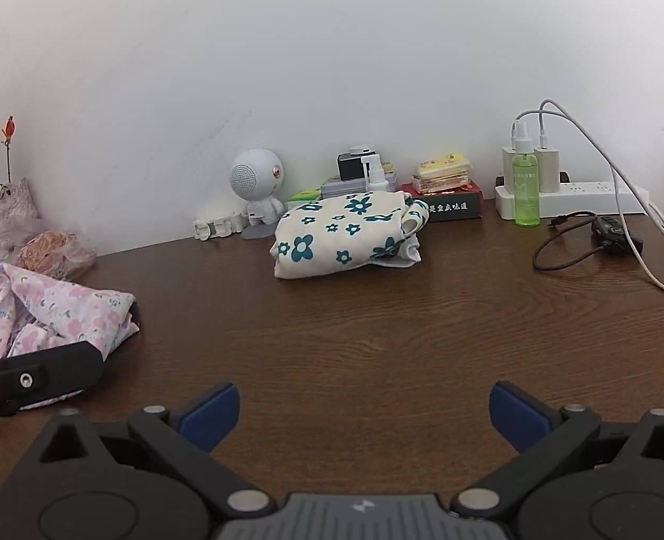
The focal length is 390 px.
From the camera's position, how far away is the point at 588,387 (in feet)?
0.609

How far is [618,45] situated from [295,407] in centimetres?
65.7

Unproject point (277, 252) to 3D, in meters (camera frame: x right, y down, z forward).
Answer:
(-0.056, -0.018, 0.399)

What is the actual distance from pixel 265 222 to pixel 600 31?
0.615m

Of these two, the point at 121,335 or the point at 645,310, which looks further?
the point at 121,335

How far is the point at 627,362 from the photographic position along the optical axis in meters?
0.192

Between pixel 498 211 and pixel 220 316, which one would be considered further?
pixel 498 211

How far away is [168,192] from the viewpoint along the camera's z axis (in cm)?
68.6

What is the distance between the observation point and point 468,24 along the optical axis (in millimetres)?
470

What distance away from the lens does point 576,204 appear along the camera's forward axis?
42.8 centimetres

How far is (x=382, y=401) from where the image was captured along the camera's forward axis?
0.725 ft

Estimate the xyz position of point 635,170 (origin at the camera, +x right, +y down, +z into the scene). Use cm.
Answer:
(48.6, -17.1, 48.4)

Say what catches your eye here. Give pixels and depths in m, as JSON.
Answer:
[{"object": "white robot-shaped speaker", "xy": [257, 190], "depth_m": 0.576}, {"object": "green spray bottle", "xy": [525, 188], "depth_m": 0.419}]

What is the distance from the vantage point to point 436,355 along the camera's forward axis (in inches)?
9.83

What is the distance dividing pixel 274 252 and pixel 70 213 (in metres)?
0.655

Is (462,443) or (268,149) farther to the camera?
(268,149)

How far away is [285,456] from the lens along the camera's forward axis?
0.194 meters

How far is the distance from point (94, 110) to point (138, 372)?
2.048 feet
